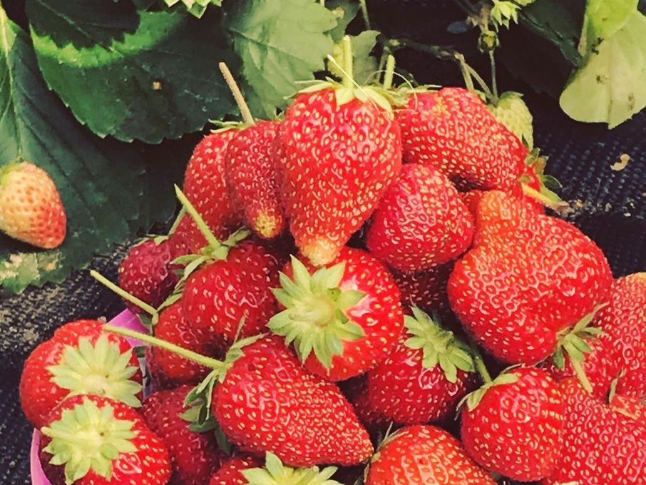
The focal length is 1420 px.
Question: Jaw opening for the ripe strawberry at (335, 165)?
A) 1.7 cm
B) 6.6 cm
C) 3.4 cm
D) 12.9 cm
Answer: C)

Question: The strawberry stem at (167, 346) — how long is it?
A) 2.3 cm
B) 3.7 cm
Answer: B)

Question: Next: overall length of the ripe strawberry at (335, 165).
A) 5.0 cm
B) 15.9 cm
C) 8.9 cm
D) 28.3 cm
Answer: A)

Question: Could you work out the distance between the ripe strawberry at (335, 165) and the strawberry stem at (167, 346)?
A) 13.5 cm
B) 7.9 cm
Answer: B)

